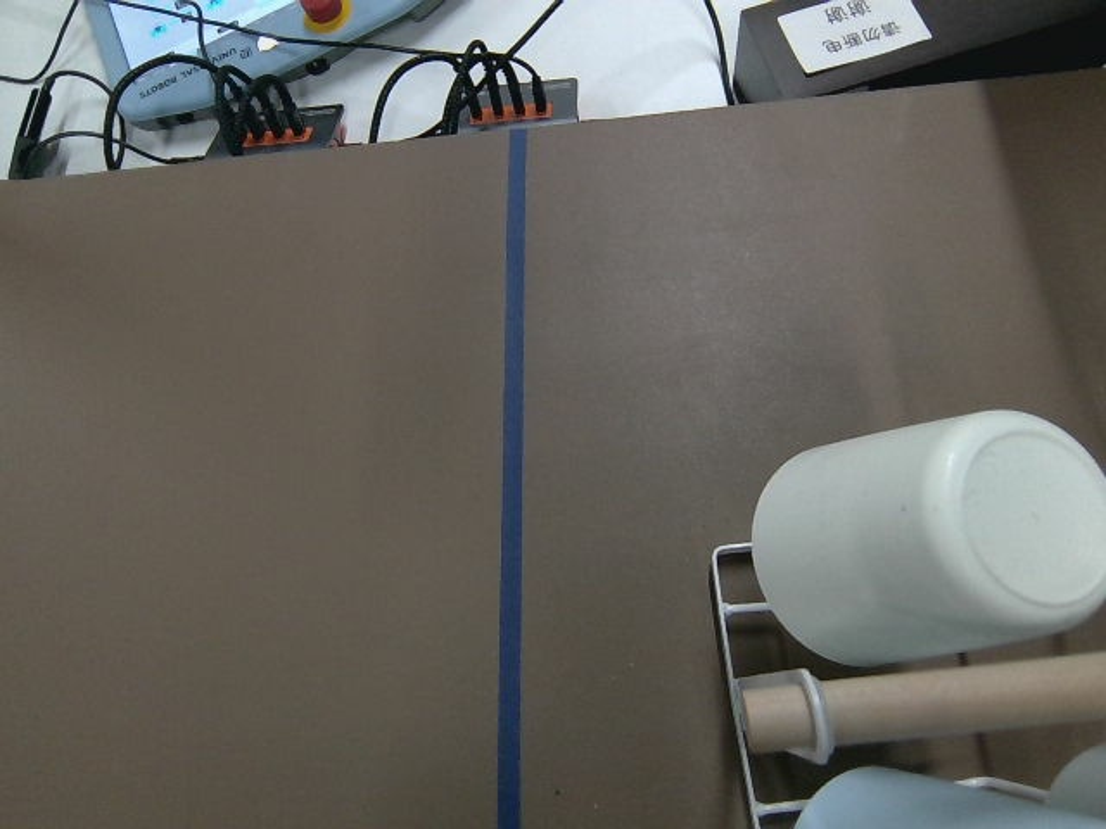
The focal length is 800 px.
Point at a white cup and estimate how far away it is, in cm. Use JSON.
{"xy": [942, 536], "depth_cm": 19.9}
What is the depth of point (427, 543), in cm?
37.9
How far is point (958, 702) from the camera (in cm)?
17.2
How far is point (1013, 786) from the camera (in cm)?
30.9
